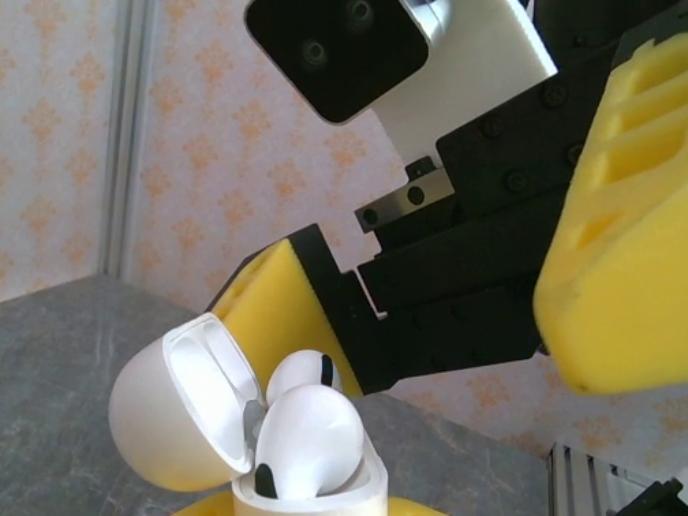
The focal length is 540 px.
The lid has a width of 1.9 cm.
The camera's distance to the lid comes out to 6.2 cm.
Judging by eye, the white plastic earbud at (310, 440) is 7.0 cm from the camera.
